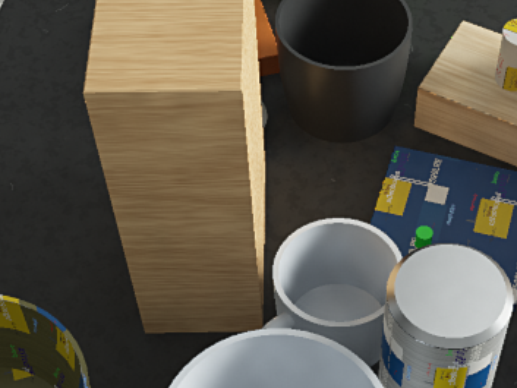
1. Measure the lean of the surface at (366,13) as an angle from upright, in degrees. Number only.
3
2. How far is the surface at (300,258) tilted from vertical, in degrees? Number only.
2
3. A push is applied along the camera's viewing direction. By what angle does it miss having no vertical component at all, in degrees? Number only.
51
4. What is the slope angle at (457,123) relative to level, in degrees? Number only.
90
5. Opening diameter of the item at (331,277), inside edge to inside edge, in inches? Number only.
3
